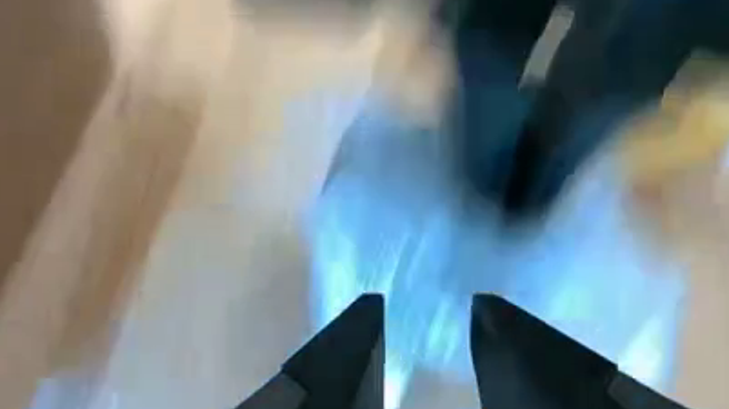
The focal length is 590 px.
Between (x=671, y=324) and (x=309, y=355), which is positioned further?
(x=671, y=324)

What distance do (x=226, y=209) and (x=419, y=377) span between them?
0.403 feet

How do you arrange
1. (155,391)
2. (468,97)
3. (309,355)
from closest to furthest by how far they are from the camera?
(309,355), (468,97), (155,391)

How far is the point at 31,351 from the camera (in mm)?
245

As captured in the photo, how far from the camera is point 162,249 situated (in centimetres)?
27.6

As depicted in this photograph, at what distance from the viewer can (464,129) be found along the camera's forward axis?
0.657 ft

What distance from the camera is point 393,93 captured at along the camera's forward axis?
346mm

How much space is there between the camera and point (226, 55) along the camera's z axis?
1.103 ft

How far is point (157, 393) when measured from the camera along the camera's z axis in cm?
24.7

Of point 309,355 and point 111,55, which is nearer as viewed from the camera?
point 309,355

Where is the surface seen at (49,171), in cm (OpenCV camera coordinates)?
(-14.3, -1.5, 27.0)

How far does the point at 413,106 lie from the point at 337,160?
0.204 feet

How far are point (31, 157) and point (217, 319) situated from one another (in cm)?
10.4

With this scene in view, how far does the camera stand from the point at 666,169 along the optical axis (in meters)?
0.36

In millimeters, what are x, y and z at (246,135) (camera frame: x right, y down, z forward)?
(-62, -36, 314)

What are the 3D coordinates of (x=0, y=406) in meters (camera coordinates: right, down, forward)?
(-0.145, 0.080, 0.233)

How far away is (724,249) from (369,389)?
0.34m

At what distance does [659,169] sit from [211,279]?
0.27 m

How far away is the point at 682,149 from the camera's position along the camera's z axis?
1.184 ft

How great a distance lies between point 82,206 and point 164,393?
3.84 inches

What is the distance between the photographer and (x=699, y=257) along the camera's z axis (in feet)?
1.09

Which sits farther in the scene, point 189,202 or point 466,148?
point 189,202

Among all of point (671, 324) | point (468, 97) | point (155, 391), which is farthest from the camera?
point (671, 324)
